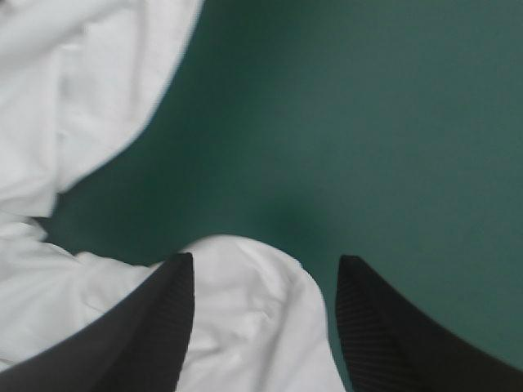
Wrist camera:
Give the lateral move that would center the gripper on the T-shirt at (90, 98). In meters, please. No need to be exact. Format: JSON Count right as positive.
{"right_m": -0.13}
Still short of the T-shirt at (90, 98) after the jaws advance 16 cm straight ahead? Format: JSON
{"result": true}
